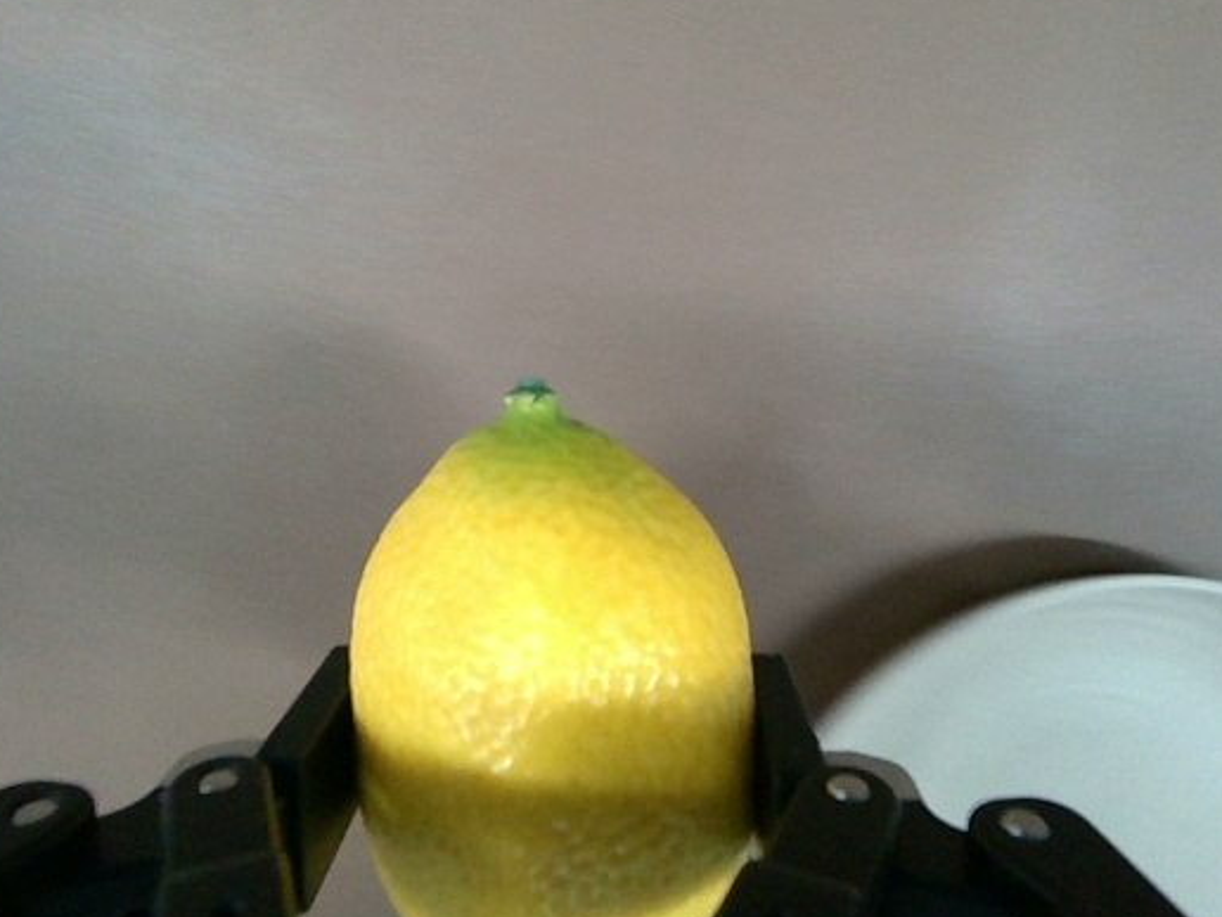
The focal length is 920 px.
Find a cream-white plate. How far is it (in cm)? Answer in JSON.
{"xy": [1190, 712], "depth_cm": 25.1}
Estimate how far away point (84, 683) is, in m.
0.25
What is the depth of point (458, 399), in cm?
24.3
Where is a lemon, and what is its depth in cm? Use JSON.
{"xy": [552, 633], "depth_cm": 12.6}
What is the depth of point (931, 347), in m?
0.25
